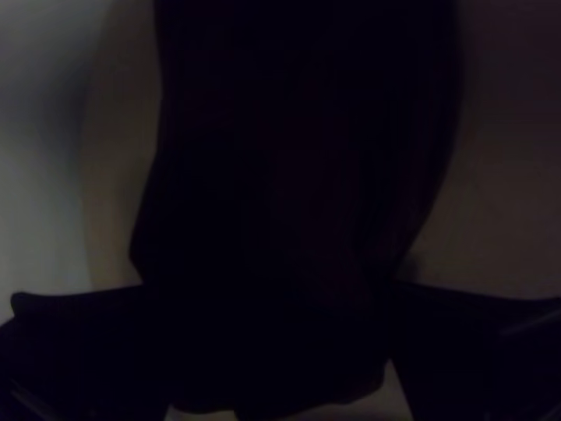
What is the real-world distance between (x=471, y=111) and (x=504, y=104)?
0.048ft

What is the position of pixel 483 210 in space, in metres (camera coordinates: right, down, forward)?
(0.073, -0.001, 0.076)

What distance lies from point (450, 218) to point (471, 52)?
65mm

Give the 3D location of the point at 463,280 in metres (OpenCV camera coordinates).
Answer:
(0.070, 0.026, 0.083)

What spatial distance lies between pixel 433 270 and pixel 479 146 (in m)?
0.050

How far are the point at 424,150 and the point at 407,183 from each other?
1.3 cm

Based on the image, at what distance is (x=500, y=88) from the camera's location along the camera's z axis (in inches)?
2.56

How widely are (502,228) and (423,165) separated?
39mm

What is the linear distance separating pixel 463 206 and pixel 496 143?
0.027 m

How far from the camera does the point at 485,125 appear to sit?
0.072m

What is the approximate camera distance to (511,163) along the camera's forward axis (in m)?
0.068

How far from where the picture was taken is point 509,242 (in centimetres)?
7.1

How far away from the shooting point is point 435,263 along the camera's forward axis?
0.088 m

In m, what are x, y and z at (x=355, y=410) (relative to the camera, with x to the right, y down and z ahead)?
(0.040, 0.109, 0.112)

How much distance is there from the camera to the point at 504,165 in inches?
2.74

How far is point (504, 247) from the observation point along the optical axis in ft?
0.237

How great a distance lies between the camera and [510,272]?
7.1 centimetres

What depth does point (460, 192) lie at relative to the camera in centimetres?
8.1
